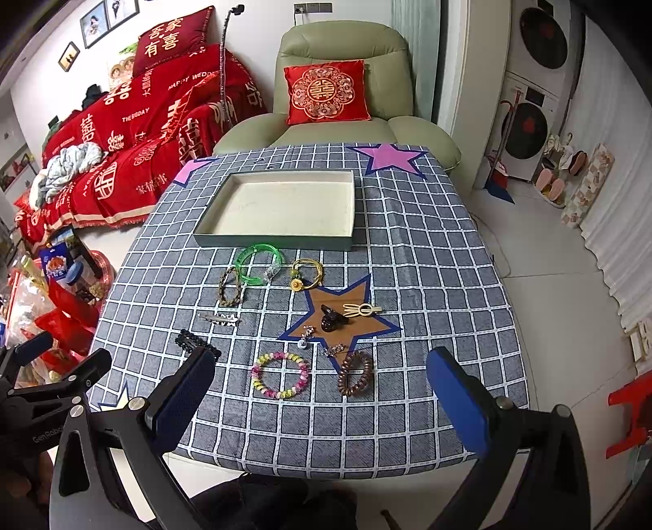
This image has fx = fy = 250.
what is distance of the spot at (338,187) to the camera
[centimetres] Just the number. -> 52
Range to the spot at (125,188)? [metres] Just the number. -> 1.10
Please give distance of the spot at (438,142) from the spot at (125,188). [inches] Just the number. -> 65
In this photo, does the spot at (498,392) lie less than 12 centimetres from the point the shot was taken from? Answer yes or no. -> No.
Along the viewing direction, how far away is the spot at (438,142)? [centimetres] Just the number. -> 76
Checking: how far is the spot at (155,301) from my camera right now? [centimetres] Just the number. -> 38
